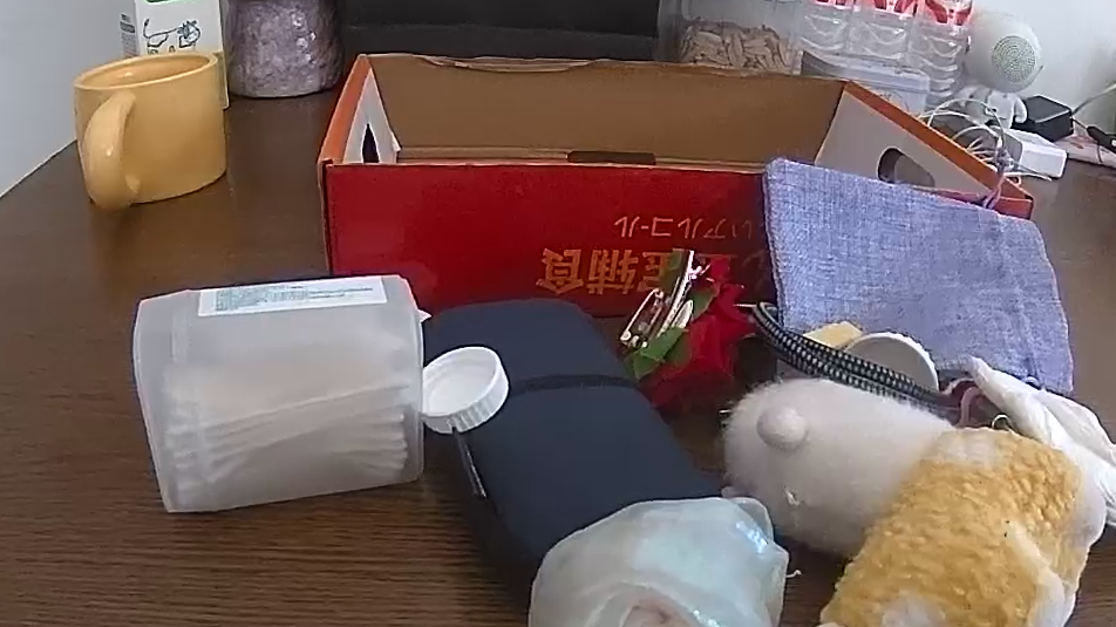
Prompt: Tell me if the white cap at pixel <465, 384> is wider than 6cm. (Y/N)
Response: N

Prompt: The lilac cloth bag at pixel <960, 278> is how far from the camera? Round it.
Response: 35cm

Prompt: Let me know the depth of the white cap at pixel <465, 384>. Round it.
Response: 27cm

